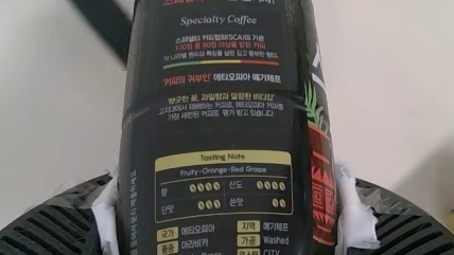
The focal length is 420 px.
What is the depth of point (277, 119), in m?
0.099
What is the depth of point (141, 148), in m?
0.100
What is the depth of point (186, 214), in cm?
9.2
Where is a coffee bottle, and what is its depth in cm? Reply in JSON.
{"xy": [223, 138], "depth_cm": 9.6}
